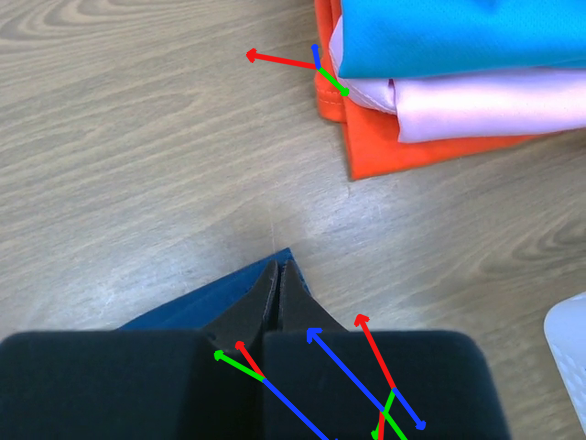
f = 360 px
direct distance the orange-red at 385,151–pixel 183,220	13 centimetres
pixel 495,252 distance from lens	22 centimetres
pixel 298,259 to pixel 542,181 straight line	16 centimetres
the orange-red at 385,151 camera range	21 centimetres
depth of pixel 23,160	22 centimetres
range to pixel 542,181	23 centimetres
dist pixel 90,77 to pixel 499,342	30 centimetres
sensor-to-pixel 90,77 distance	22 centimetres
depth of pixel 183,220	22 centimetres
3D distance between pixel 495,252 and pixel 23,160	30 centimetres
